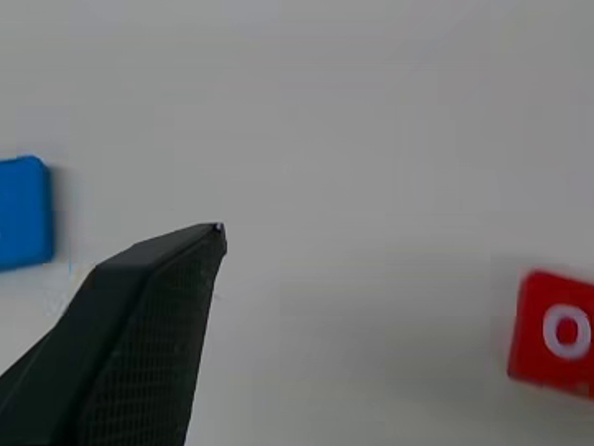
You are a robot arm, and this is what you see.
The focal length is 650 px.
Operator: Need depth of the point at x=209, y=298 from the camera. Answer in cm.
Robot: Roughly 10.2 cm from the viewpoint.
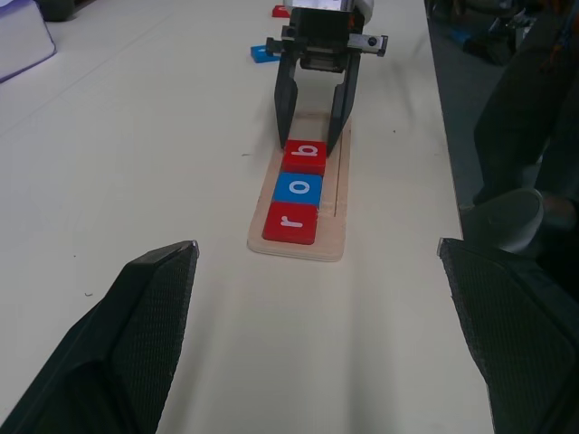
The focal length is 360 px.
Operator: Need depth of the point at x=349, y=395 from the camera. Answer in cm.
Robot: Roughly 16.7 cm from the viewpoint.
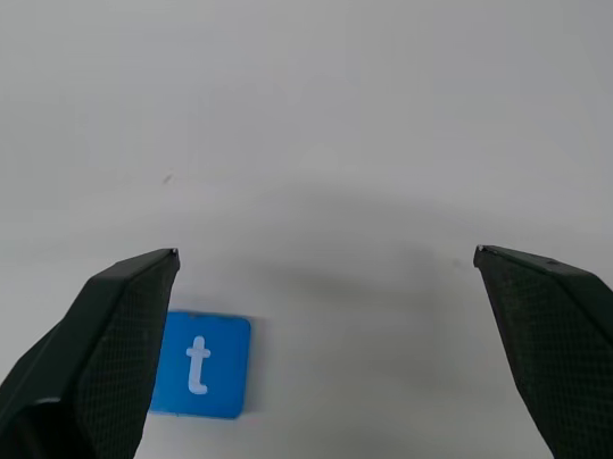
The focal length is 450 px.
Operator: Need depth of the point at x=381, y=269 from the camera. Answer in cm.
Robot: Roughly 16.0 cm from the viewpoint.
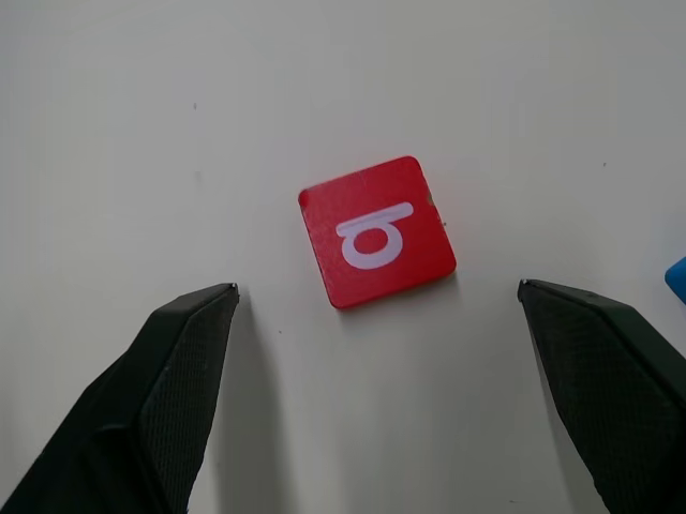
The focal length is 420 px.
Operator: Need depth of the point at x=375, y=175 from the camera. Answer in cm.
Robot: Roughly 11.2 cm from the viewpoint.
